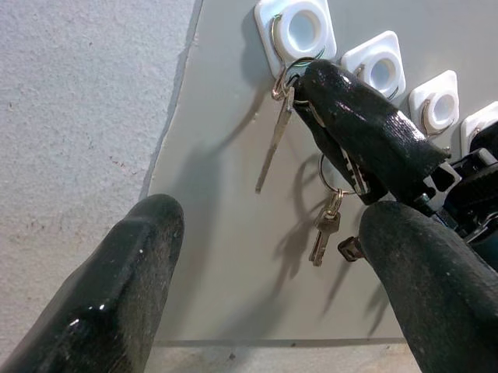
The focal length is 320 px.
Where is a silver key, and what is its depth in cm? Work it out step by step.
Pixel: (327, 221)
Opposite edges: (309, 260), (342, 193)
Apparent size = √((342 - 309)² + (260 - 193)²) = 75 px
True size ≈ 5.3 cm
Depth = focal length × true size / apparent size = 320 × 5.3 / 75 = 22.6 cm
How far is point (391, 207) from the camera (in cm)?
9.0
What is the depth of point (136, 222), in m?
0.07
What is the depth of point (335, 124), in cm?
13.0
